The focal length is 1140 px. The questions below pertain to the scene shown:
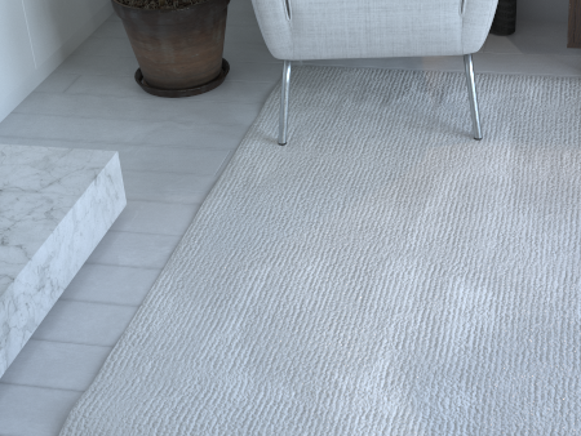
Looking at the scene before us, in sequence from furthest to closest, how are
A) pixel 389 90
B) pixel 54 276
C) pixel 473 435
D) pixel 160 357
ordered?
pixel 389 90 → pixel 54 276 → pixel 160 357 → pixel 473 435

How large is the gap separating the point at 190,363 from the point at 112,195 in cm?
54

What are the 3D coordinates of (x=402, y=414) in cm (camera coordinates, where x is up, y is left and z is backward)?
(-33, -19, -191)

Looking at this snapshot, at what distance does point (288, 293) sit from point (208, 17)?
0.98m

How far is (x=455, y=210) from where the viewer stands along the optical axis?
2436mm

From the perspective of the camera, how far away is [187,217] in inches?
99.0

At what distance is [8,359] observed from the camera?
2.08m

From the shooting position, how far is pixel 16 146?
8.30ft

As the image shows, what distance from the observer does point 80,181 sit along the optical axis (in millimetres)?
2372

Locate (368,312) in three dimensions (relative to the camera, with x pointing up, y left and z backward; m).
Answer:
(-0.18, -0.15, -2.16)

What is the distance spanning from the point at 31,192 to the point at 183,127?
63 centimetres

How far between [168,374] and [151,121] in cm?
104

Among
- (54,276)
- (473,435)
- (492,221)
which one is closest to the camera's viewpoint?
(473,435)

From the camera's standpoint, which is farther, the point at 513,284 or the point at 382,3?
the point at 382,3

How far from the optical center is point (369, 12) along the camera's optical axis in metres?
2.57

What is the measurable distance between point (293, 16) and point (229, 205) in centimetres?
46

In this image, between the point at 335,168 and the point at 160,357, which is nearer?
the point at 160,357

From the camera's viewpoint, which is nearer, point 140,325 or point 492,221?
point 140,325

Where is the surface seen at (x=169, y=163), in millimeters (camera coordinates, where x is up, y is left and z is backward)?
(131, 286, -2734)

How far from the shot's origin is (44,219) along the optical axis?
88.6 inches

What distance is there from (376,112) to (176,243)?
708 mm

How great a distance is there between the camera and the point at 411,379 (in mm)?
1981

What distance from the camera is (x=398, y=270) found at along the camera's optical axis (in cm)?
227
